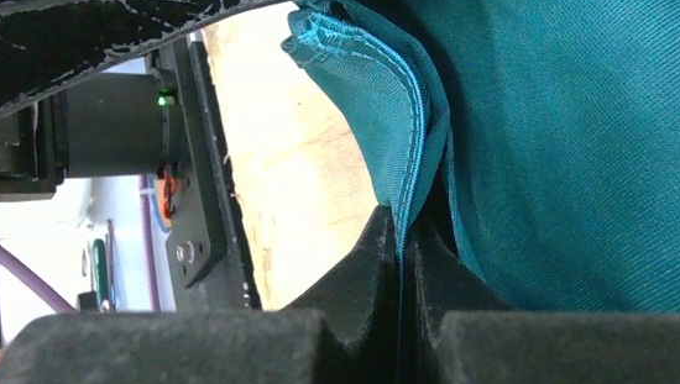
Q: When you look at this photo, can you tell me which of the two, the point at [210, 168] or the point at [63, 63], is positioned farther away from the camera that took it?
A: the point at [210, 168]
Q: how far is the point at [193, 271] from the point at [605, 51] in real life
A rough figure will do. Don't use digits.
A: twenty-eight centimetres
Q: How far do you reckon the point at [210, 168] is from the point at [411, 66]? A rough figure will do. Don't use digits.
A: twenty-two centimetres
Q: How much distance separates the camera from the point at [605, 51]? A rough figure will do. Don't use digits.
A: eight centimetres
Q: How far is the point at [411, 66] from where the picture was taken? A rough figure will do. Don't use digits.
A: eleven centimetres
Q: I need to know: is the point at [668, 253] over 20 centimetres from the camera? Write 1 for yes and 0 for no.
A: 0
